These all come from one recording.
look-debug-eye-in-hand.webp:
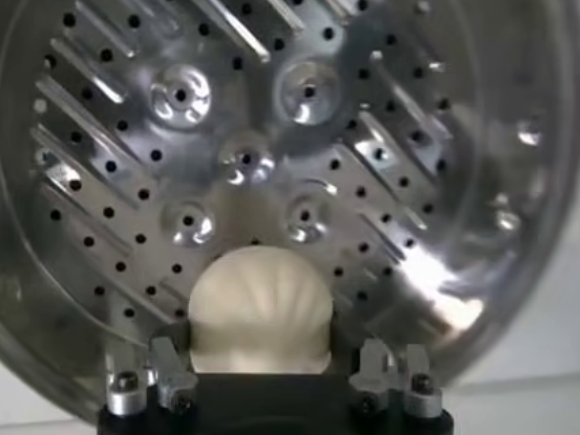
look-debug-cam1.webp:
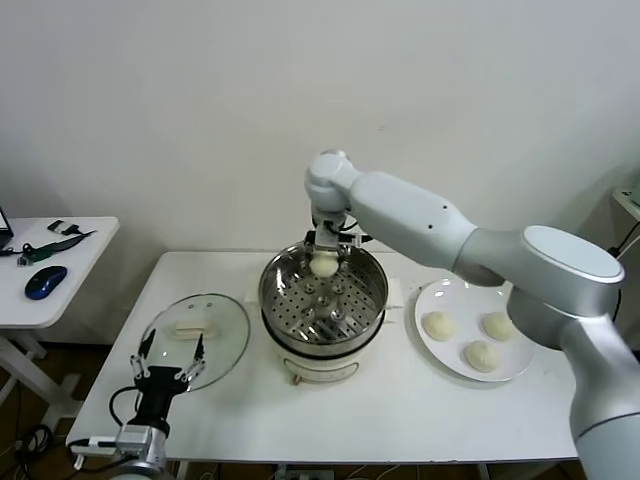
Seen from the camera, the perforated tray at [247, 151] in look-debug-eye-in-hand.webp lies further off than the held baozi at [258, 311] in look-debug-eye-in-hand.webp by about 4 cm.
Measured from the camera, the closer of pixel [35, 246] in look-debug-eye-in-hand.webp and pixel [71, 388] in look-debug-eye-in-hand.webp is pixel [71, 388] in look-debug-eye-in-hand.webp.
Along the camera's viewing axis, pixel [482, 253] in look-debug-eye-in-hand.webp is 27 cm out.
